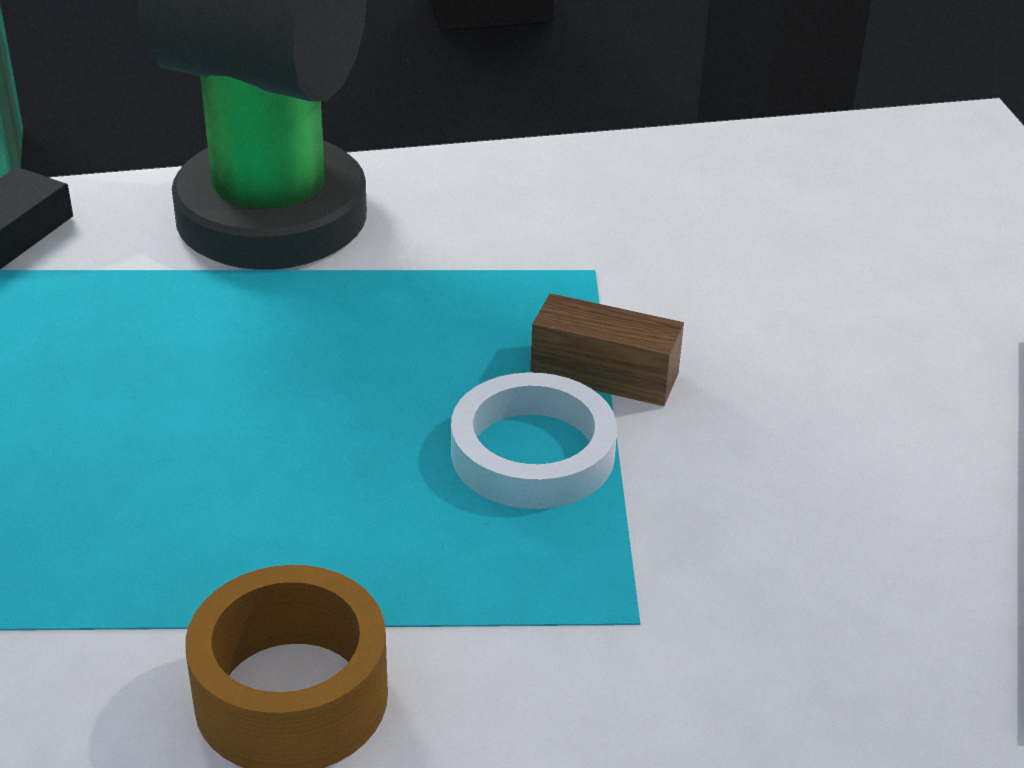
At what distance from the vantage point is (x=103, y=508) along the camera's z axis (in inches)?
38.87

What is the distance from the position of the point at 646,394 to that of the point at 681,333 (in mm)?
46

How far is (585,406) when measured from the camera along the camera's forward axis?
1.04 m

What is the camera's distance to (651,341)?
1.06 metres

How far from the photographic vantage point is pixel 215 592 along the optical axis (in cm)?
86.9

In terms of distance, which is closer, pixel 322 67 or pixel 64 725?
pixel 64 725

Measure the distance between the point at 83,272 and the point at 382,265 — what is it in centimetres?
21.4

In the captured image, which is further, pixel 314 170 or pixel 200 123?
pixel 200 123

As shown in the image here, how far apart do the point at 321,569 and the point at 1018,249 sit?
62.8cm

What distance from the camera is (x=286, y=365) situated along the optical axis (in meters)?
1.10

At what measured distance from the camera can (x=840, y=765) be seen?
85.1 centimetres

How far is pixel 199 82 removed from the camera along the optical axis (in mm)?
2975

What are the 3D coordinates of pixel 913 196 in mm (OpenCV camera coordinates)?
(314, -147, 1288)

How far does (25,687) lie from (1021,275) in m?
0.75

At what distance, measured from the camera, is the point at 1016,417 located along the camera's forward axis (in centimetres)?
107.7

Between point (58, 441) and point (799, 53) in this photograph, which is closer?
point (58, 441)

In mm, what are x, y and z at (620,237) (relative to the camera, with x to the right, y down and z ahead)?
(81, -110, 1233)

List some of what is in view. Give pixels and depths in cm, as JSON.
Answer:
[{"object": "block", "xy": [607, 348], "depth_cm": 106.2}]
